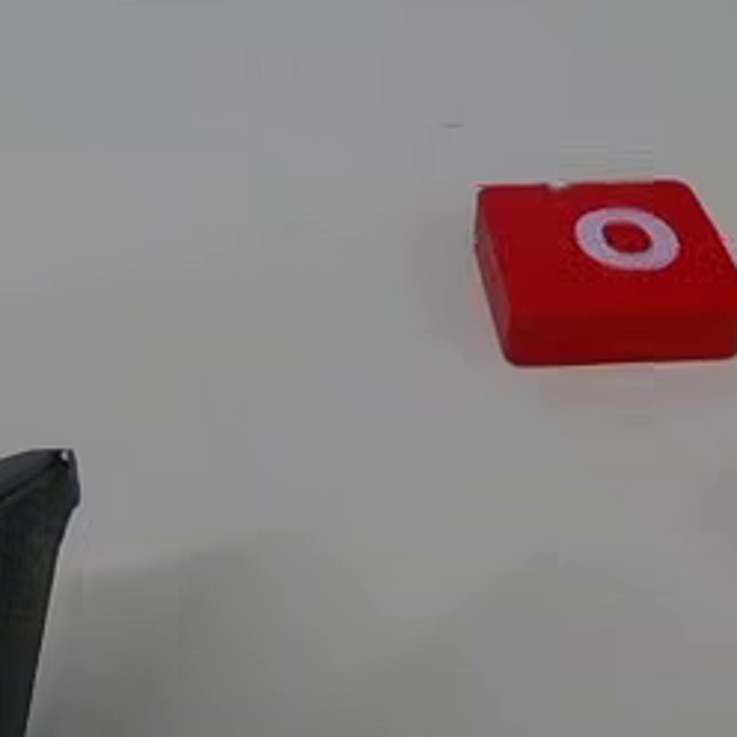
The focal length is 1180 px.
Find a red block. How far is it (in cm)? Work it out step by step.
Location: (595, 271)
Edges: (483, 276), (735, 270)
Size in the image = sqrt((735 - 483)**2 + (276 - 270)**2) = 252 px
True size ~ 3.3 cm
Distance from the camera = focal length * true size / size in the image = 1180 * 3.3 / 252 = 15.5 cm
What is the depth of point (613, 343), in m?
0.155
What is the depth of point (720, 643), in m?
0.120
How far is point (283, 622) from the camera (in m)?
0.120
